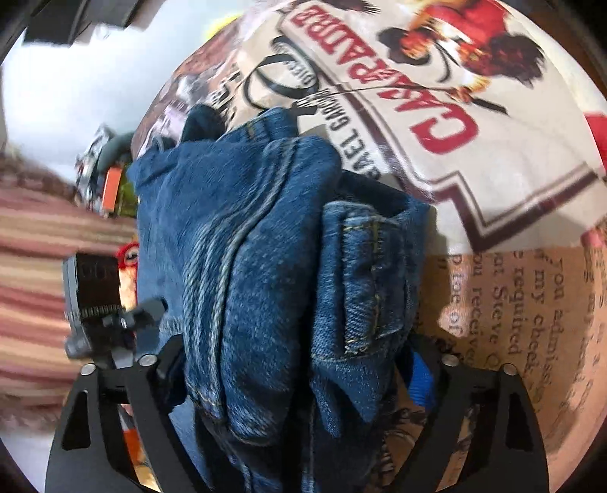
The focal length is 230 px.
Prompt: Could you estimate how far point [247, 93] is from the camera?
Response: 0.214 m.

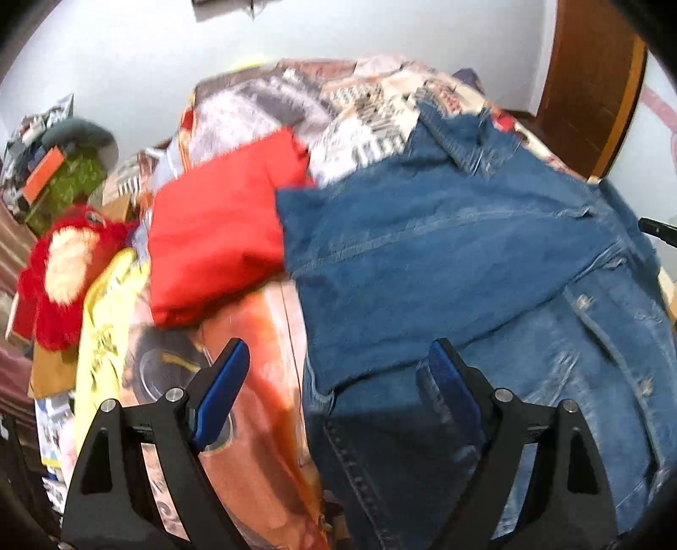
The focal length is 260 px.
Prompt: Could you estimate how far point [441, 177] is from the camera?
Response: 0.260 m.

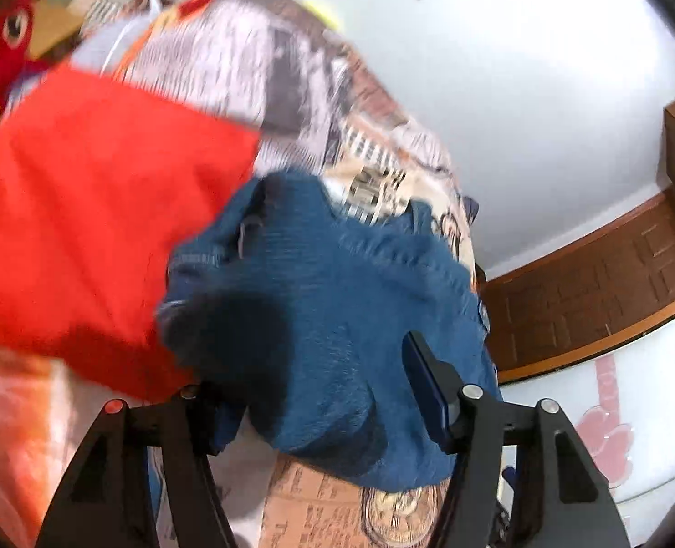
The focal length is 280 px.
Prompt: Could you estimate how far point [248, 100] is from the camera?
Response: 0.255 m.

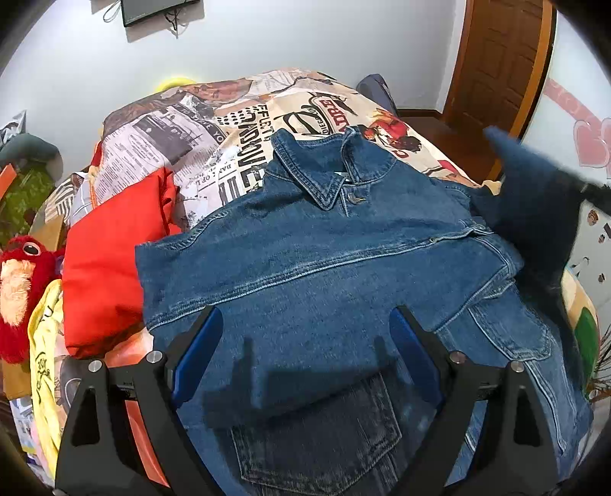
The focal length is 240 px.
Prompt: Could you estimate how far point [390, 154] is from the camera?
Response: 0.296 m.

